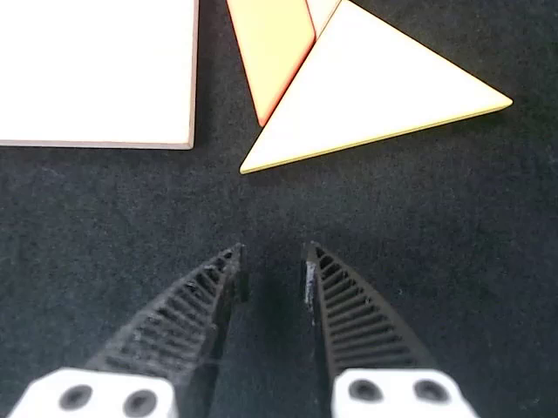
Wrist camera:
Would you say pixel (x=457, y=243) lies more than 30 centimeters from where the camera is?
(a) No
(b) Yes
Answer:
a
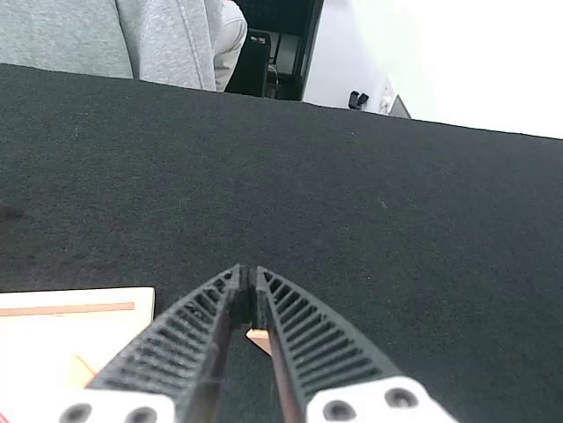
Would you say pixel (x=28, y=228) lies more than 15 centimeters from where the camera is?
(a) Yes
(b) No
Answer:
a
